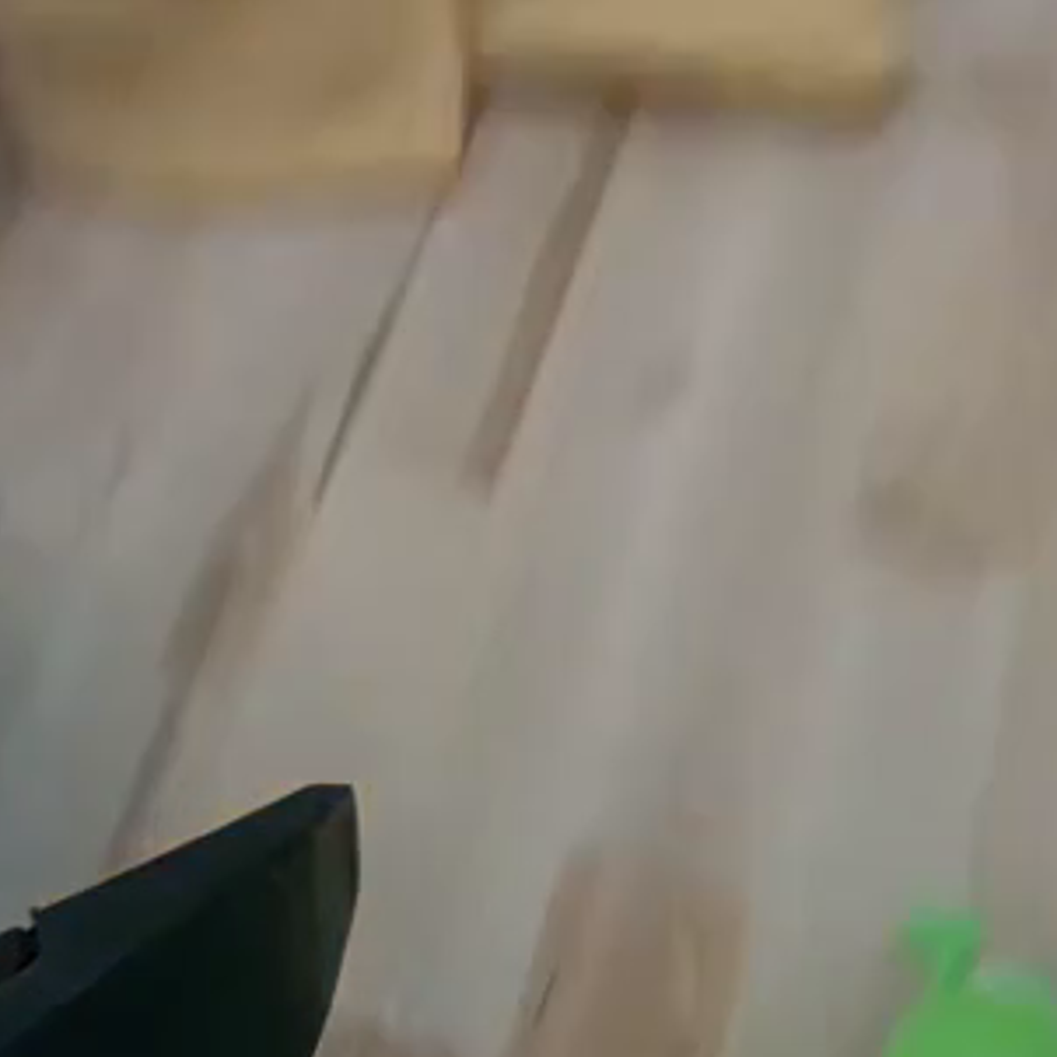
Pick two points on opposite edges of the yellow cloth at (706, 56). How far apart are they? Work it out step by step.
True size ~ 12.1 cm
Opposite edges: (477, 56), (901, 56)
Size in pixels = 901 - 477 = 424 px
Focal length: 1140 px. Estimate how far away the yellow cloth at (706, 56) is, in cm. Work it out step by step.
Distance from the camera = focal length * true size / size in pixels = 1140 * 12.1 / 424 = 32.5 cm
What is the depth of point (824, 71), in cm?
31.7
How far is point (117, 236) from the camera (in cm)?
32.1
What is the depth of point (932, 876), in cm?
25.1
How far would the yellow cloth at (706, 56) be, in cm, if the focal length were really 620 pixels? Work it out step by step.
Distance from the camera = focal length * true size / size in pixels = 620 * 12.1 / 424 = 17.7 cm
